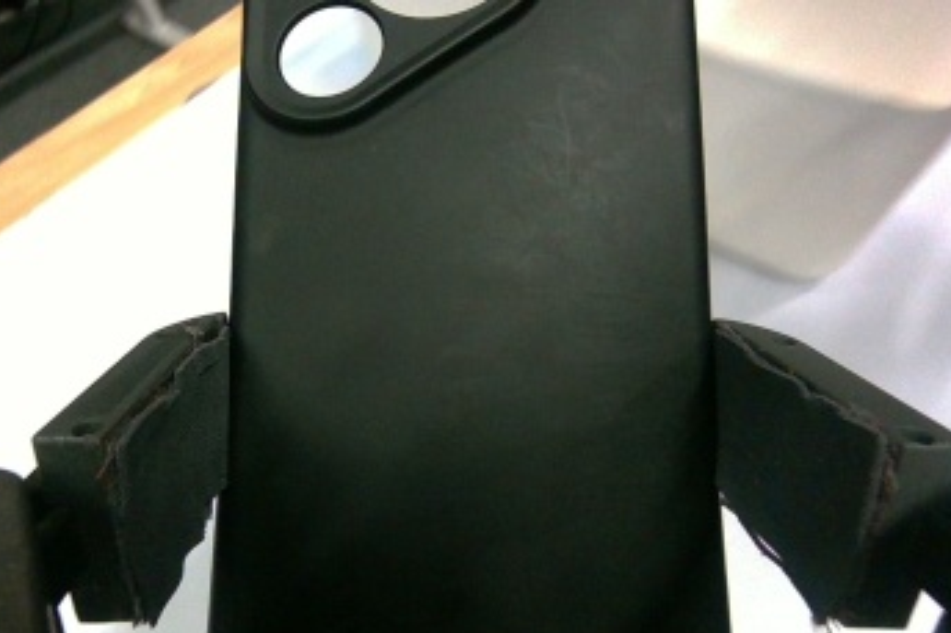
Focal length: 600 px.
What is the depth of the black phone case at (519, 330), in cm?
9.8
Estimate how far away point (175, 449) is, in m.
0.08
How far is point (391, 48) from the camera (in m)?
0.11
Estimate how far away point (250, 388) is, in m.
0.10
